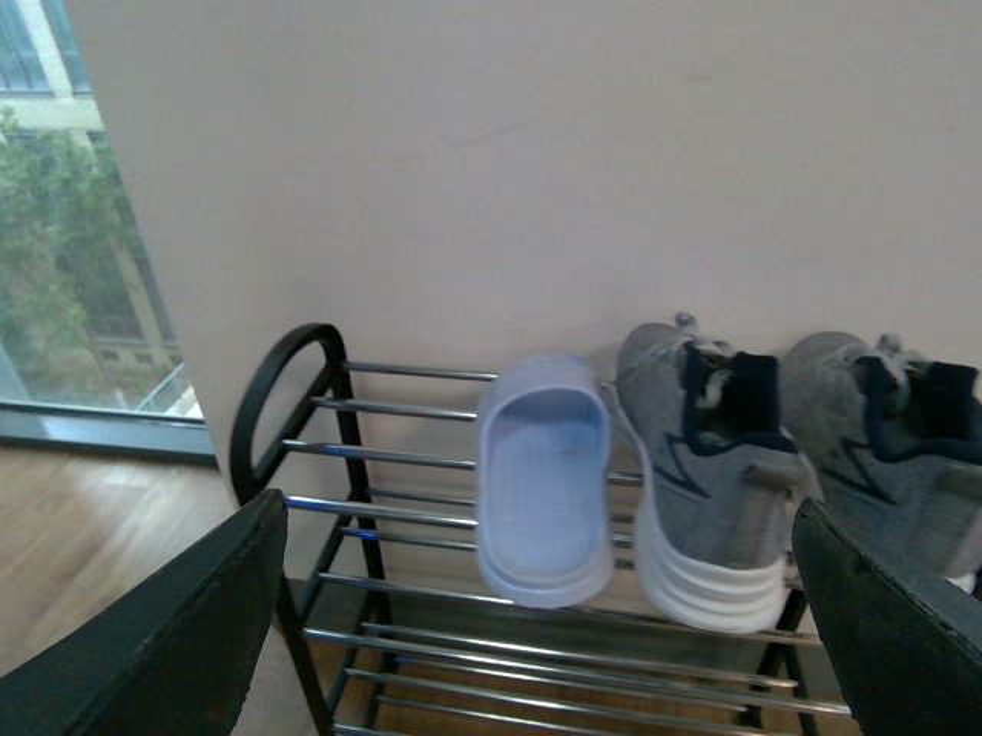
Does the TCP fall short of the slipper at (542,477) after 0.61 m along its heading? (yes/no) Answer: no
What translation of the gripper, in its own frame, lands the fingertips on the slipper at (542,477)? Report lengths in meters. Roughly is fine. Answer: right 0.03, down 0.21, forward 0.26
